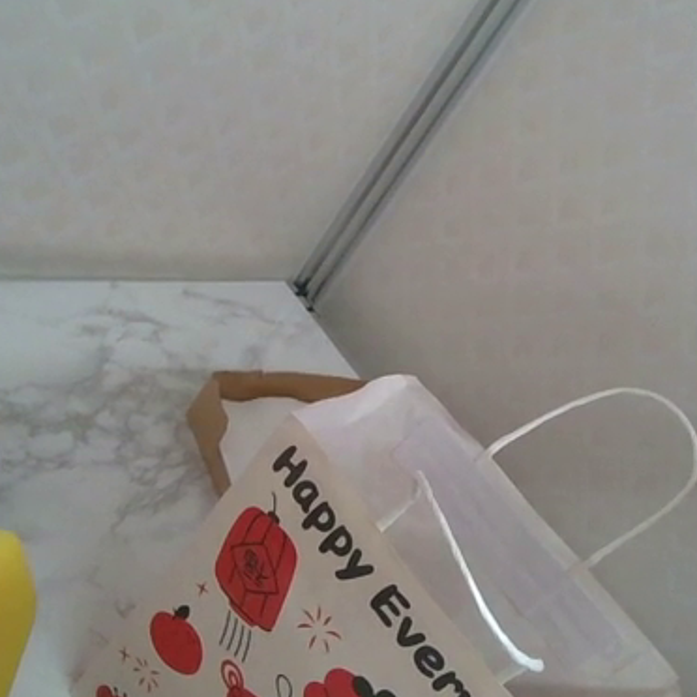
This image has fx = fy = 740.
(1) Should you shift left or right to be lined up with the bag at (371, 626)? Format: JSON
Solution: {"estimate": "left"}
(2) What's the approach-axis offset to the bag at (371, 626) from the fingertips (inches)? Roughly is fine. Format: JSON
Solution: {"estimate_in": 6}
